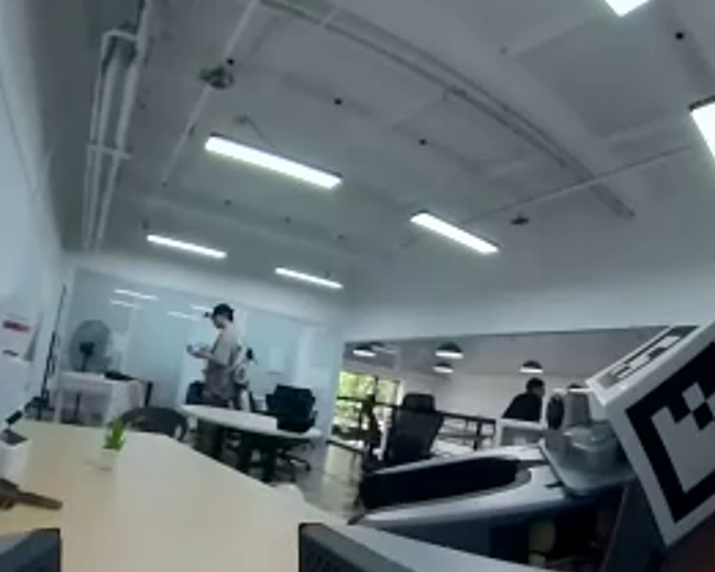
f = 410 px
Q1. How far from the camera would you say the point at (294, 247) is?
A1. roughly 5.91 metres

Q2. How far from the camera would you say the point at (428, 223) is?
A2. roughly 4.51 metres

Q3. How far from the camera would you say the point at (398, 359) is?
A3. roughly 5.93 metres

Q4. How far from the camera would you say the point at (201, 26) is?
A4. roughly 2.91 metres

Q5. How far from the camera would you say the point at (20, 250) is?
A5. roughly 2.53 metres

Q6. How far from the camera would you say the point at (124, 327) is?
A6. roughly 4.53 metres

Q7. Find the depth of the point at (401, 23).
A7. roughly 2.82 metres

